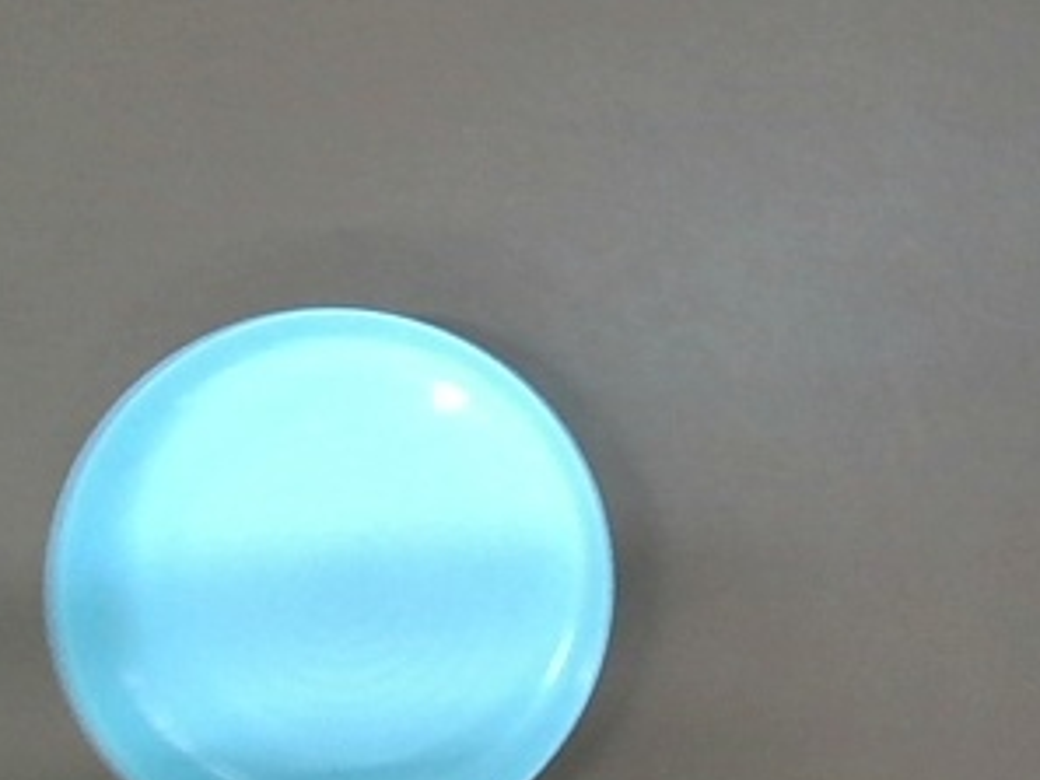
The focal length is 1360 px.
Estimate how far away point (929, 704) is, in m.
0.477
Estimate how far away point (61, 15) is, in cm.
46.5
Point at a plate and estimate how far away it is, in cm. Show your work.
Pixel: (327, 571)
Edges: (47, 585), (611, 585)
Size in pixels = 611 − 47 = 564 px
Physical size ≈ 18.7 cm
Depth = focal length × physical size / size in pixels = 1360 × 18.7 / 564 = 45.1 cm
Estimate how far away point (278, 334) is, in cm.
45.7
